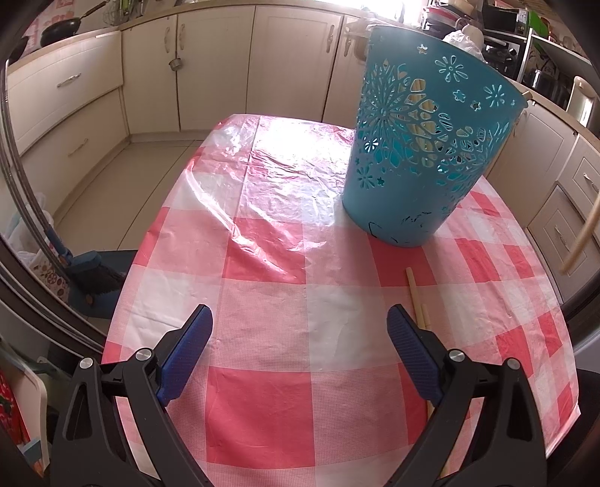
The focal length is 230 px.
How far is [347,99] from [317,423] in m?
1.14

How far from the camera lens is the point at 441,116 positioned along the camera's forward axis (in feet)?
0.32

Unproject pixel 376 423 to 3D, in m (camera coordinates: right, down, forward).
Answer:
(0.044, 0.100, 0.094)

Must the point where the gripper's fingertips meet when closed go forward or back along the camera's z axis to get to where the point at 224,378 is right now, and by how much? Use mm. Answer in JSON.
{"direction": "back", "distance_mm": 29}

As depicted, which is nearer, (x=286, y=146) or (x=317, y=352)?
(x=317, y=352)

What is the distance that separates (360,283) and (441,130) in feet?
0.38

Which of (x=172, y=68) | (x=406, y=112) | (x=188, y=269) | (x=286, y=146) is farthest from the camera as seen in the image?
(x=172, y=68)

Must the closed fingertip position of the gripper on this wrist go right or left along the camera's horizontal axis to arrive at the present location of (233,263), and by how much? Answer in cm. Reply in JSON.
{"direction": "left", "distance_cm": 4.4}

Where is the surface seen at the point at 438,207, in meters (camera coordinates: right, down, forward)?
(0.104, -0.026, 0.147)

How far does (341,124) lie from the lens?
1.02 m

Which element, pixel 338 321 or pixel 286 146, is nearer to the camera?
pixel 338 321

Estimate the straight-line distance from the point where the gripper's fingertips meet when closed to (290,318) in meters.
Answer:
0.01

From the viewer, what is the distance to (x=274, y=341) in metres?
0.12

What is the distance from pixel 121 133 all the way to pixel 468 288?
1548 millimetres

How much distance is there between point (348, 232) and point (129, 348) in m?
0.18

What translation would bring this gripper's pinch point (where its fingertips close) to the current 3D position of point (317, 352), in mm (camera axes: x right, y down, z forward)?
(11, 27, -10)

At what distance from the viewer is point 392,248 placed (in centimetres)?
18.4

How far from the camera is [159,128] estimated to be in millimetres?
1004

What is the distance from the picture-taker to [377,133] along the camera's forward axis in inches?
5.39

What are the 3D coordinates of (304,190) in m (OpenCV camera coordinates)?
(0.006, -0.050, 0.215)

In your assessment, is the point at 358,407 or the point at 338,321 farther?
the point at 338,321

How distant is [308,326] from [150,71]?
1316 millimetres

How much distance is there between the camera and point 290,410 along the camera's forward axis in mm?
96

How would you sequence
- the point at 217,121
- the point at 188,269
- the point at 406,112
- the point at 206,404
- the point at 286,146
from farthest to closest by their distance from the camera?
the point at 217,121, the point at 286,146, the point at 188,269, the point at 406,112, the point at 206,404

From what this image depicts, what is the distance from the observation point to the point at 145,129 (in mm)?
990

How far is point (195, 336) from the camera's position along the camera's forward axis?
3.62 inches

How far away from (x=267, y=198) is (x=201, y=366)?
0.475ft
